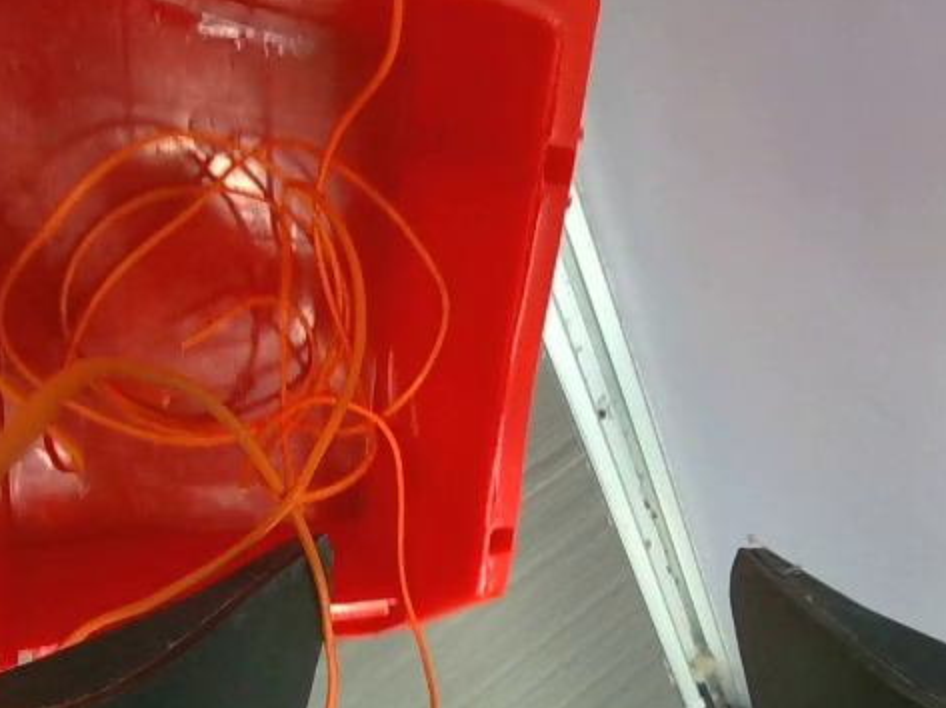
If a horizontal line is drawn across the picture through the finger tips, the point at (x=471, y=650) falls below it.
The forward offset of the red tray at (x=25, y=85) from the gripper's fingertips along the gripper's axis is 9.5 centimetres.
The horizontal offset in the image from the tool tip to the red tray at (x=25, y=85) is 11.3 centimetres left.
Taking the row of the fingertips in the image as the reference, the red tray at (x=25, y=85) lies above it.
